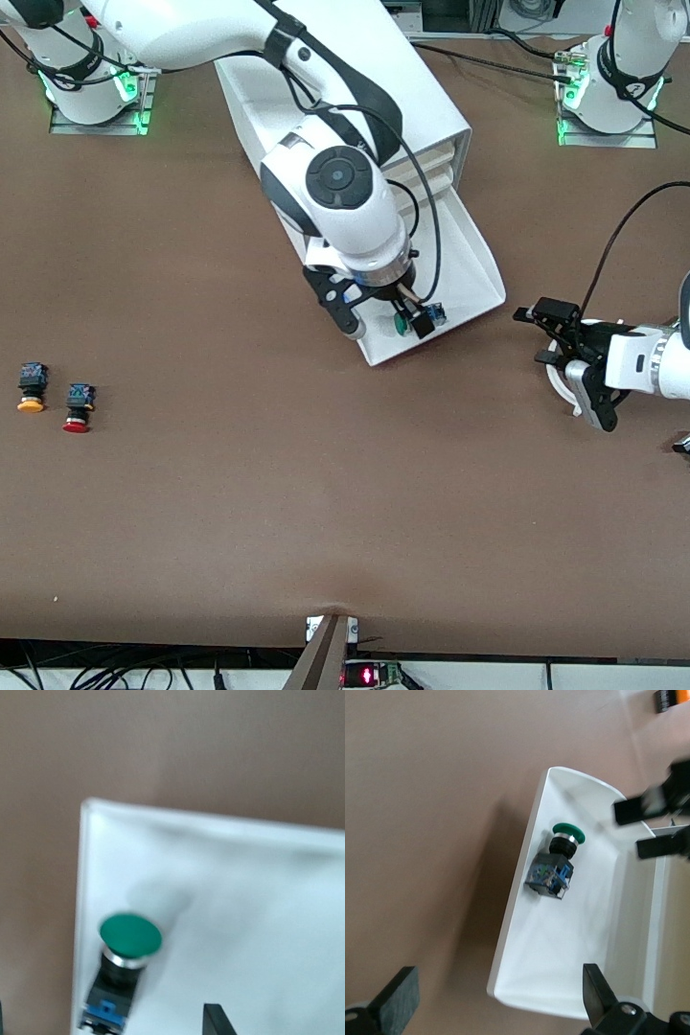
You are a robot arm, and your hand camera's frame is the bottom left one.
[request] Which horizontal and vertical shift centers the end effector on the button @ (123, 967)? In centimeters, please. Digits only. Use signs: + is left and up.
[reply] -0.9, +0.6
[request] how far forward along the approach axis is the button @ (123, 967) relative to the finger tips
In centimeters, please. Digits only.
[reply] 4.7
